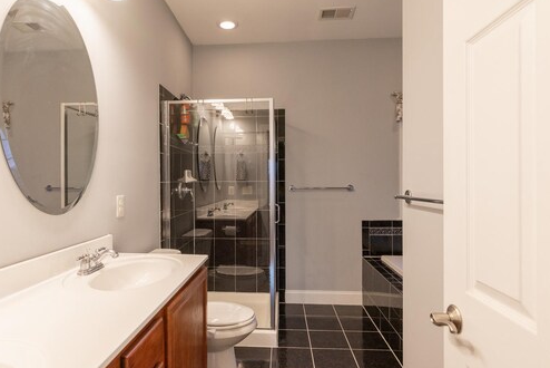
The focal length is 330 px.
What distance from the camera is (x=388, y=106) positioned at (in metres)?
3.45

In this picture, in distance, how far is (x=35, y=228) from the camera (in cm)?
116

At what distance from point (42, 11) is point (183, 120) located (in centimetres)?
146

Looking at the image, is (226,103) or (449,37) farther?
(226,103)

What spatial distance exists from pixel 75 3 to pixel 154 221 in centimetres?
140

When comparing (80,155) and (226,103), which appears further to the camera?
(226,103)

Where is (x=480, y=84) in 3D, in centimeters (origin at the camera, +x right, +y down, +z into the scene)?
(45, -22, 78)

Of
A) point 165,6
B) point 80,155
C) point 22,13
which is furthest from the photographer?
point 165,6

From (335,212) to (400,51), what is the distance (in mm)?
1700

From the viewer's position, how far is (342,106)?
11.4 ft

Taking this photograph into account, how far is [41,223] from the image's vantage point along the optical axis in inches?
46.9

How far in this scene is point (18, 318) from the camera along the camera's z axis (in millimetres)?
840

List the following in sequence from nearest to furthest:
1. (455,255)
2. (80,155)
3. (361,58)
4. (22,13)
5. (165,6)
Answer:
(455,255) → (22,13) → (80,155) → (165,6) → (361,58)

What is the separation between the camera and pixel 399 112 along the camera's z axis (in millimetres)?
3372

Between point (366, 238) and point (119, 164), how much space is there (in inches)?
97.9

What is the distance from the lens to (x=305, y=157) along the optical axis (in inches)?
136

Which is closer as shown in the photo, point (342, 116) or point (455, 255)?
point (455, 255)

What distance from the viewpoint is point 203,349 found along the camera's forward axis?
1.63 meters

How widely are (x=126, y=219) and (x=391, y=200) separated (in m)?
2.55

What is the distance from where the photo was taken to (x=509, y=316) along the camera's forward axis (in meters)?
0.69

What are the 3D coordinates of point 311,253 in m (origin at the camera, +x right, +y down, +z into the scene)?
(0.36, 0.71, 3.45)

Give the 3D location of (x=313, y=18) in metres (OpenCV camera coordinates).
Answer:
(0.32, -1.45, 2.98)

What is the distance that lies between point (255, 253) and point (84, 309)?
1.94 meters
